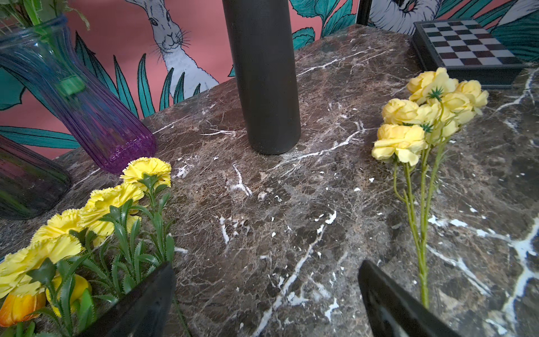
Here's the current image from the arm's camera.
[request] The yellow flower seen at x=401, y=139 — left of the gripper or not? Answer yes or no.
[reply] no
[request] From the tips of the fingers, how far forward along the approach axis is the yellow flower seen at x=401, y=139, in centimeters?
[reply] 17 centimeters
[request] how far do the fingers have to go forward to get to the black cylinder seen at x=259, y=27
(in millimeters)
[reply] 184 millimeters
